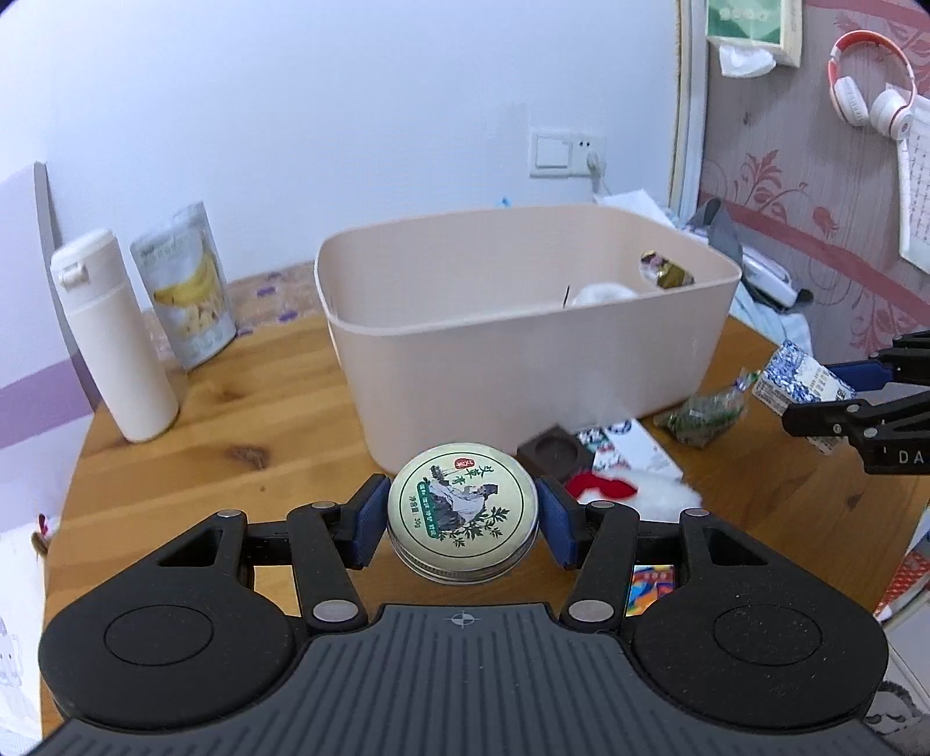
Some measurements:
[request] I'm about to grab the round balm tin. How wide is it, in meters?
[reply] 0.046 m wide.
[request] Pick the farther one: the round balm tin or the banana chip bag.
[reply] The banana chip bag lies farther out.
